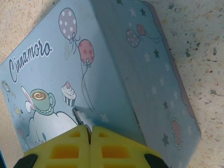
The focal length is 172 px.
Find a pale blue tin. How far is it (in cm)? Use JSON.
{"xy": [122, 74], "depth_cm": 7.9}
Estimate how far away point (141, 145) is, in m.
0.069
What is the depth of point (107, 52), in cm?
7.9
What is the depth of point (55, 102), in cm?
12.0
